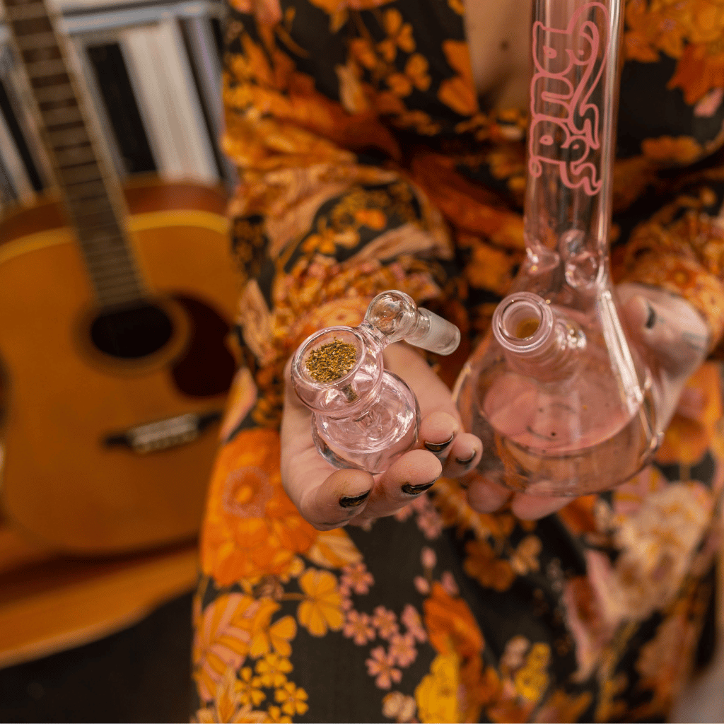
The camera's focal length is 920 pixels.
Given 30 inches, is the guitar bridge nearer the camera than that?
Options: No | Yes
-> No
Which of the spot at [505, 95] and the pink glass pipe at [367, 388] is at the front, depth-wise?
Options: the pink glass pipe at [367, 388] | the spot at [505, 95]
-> the pink glass pipe at [367, 388]
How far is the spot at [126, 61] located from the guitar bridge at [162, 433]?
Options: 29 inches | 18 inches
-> 18 inches
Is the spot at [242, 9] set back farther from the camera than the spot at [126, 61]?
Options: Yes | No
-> No
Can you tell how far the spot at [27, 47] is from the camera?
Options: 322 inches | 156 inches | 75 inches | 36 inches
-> 36 inches
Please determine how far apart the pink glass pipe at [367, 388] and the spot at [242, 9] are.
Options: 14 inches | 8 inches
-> 14 inches
